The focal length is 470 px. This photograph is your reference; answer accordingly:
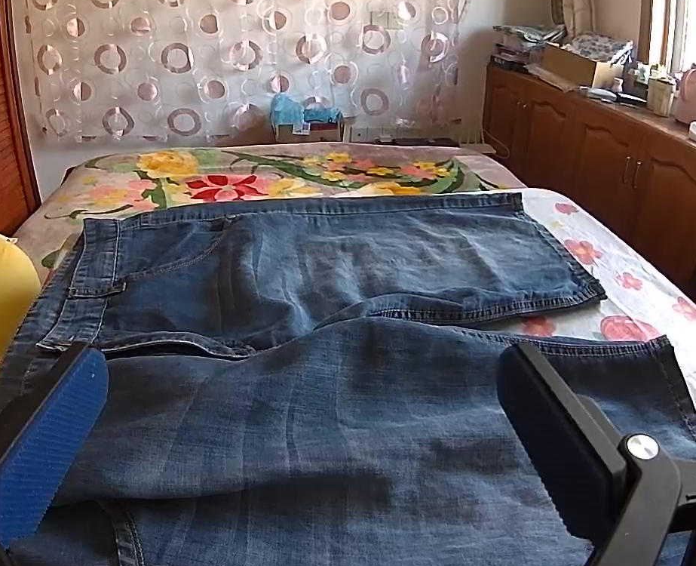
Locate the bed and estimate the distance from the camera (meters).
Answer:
[686,326], 0.388 meters

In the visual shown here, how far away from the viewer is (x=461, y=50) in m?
2.102

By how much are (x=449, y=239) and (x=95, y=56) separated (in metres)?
1.979

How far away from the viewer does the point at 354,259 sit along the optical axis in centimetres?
46.3

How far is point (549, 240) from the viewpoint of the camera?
517 millimetres

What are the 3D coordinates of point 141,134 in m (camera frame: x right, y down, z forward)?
(-0.969, -0.683, 1.967)

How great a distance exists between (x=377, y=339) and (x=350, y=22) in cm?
202.9

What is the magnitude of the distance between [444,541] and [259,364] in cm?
15.2

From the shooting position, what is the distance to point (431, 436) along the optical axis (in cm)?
26.3

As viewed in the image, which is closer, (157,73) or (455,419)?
(455,419)

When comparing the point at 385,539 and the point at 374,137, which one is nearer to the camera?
the point at 385,539

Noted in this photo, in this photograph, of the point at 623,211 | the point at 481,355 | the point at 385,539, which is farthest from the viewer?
the point at 623,211

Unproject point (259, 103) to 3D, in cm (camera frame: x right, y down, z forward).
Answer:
(-40.5, -83.0, 203.7)

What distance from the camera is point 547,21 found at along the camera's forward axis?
6.903ft

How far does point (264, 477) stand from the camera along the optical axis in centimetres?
22.9

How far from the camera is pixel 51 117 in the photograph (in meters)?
1.791

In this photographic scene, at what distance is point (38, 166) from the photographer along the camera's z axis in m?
1.894

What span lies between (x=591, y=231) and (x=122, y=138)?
2.064 meters
